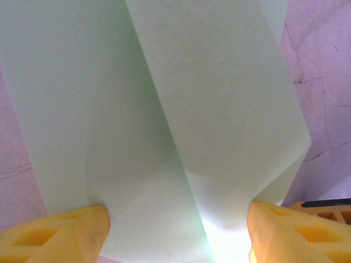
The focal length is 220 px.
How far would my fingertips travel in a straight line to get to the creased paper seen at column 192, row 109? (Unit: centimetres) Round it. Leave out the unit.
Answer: 5
